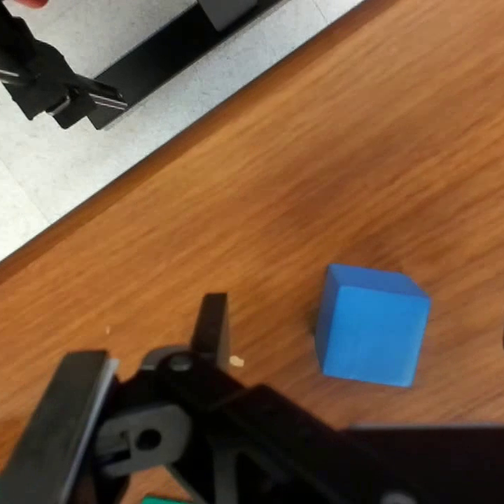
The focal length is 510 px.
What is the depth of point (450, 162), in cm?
17.6
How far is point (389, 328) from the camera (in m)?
0.16
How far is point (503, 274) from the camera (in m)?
0.19
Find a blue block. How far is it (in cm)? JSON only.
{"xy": [374, 303], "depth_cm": 16.0}
